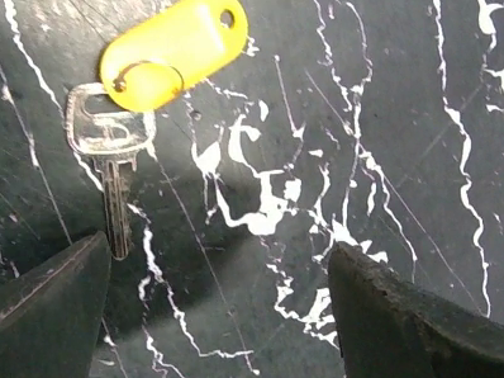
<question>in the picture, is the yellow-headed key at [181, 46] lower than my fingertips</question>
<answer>no</answer>
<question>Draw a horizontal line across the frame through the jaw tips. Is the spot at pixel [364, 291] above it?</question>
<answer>no</answer>
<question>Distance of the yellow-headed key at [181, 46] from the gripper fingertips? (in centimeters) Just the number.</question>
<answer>5.9</answer>
